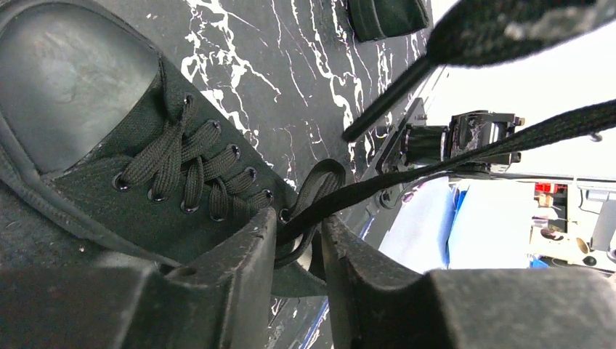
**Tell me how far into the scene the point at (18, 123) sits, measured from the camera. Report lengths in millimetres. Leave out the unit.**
107

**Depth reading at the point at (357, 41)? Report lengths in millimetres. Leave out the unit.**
361

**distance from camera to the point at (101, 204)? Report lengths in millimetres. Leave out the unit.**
131

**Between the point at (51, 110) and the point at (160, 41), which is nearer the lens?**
point at (51, 110)

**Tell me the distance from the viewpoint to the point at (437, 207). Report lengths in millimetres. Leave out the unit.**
712

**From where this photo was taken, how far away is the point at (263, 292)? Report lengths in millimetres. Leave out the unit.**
100

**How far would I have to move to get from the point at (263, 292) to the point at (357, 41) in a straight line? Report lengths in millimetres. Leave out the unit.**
333

